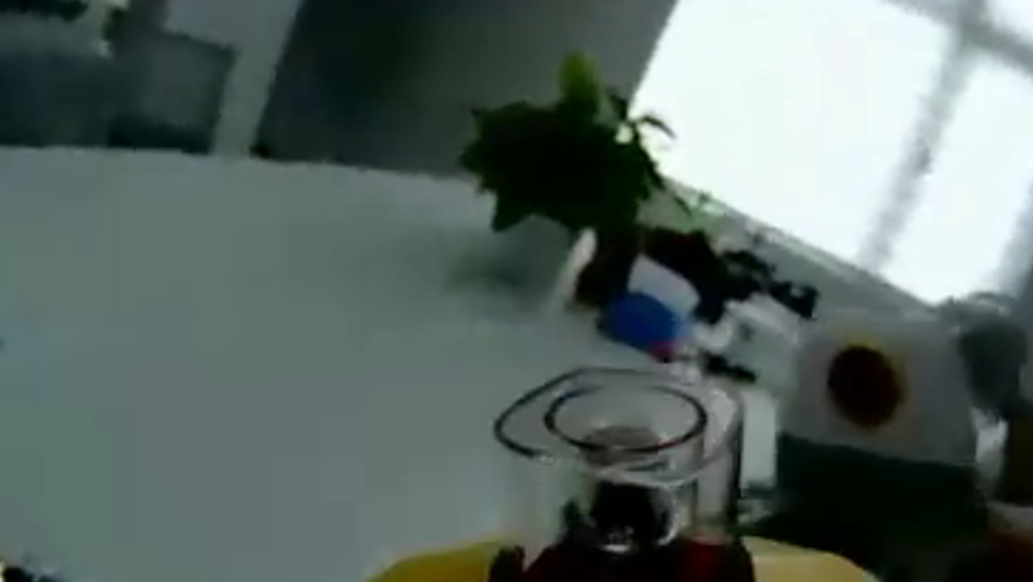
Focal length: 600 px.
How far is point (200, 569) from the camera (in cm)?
27.6
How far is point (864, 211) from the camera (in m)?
2.170
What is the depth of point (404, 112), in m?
2.823
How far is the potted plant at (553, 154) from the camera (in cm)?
102.9
